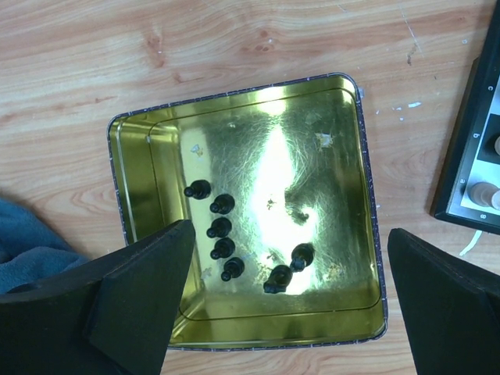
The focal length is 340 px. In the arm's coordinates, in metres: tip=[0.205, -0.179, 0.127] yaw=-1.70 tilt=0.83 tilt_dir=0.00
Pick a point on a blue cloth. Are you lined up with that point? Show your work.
Blue cloth: at (10, 251)
Spot straight below the gripper: (312, 207)
Offset right in the picture ≈ -0.260 m
Offset up in the picture ≈ -0.045 m
Picture right, in the arm's axes = (cos(yaw), sin(yaw)) = (cos(-1.70), sin(-1.70)) = (-0.129, -0.992)
Picture up, in the arm's axes = (-sin(yaw), cos(yaw)) = (0.992, -0.129)
Move = offset right × picture right + offset up × picture up = -0.260 × (-0.129, -0.992) + (-0.045) × (0.992, -0.129) = (-0.011, 0.264) m
New position = tip + move = (0.205, -0.179) + (-0.011, 0.264) = (0.194, 0.085) m
Length of the move = √((-0.011)² + 0.264²) = 0.264 m
Lined up (within 0.02 m)? 0.264 ≥ 0.02, so no
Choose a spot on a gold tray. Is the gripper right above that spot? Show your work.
Gold tray: at (269, 140)
Spot straight below the gripper: (312, 207)
Offset right in the picture ≈ -0.034 m
Offset up in the picture ≈ 0.051 m
Picture right, in the arm's axes = (cos(yaw), sin(yaw)) = (cos(-1.70), sin(-1.70)) = (-0.129, -0.992)
Picture up, in the arm's axes = (-sin(yaw), cos(yaw)) = (0.992, -0.129)
Move = offset right × picture right + offset up × picture up = -0.034 × (-0.129, -0.992) + 0.051 × (0.992, -0.129) = (0.055, 0.027) m
New position = tip + move = (0.205, -0.179) + (0.055, 0.027) = (0.260, -0.152) m
Length of the move = √(0.055² + 0.027²) = 0.061 m
Lined up (within 0.02 m)? 0.061 ≥ 0.02, so no
